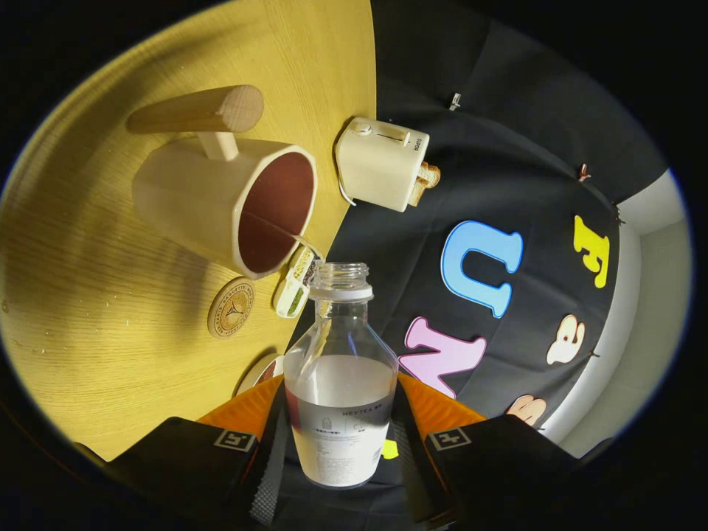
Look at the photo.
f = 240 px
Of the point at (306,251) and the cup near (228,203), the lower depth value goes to the cup near (228,203).
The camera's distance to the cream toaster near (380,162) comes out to 389 millimeters.
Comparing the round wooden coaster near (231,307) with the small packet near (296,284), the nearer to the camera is the round wooden coaster.
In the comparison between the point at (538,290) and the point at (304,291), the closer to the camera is the point at (304,291).
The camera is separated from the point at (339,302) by 107 millimeters.
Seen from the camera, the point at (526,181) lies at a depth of 779 millimeters.
